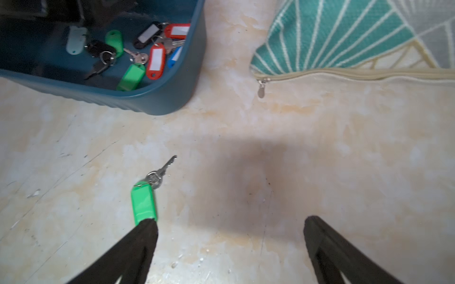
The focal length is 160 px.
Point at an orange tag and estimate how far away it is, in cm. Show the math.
Location: (155, 67)
Edge pixels: (153, 79), (160, 43)
Apparent size = √((160 − 153)² + (79 − 43)²) = 37 px
Real size ≈ 5.1 cm
Depth = focal length × real size / apparent size = 160 × 5.1 / 37 = 22.1 cm
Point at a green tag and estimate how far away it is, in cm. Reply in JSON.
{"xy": [133, 76], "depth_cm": 20.8}
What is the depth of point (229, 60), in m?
0.218
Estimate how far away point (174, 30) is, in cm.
22.4
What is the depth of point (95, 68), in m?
0.214
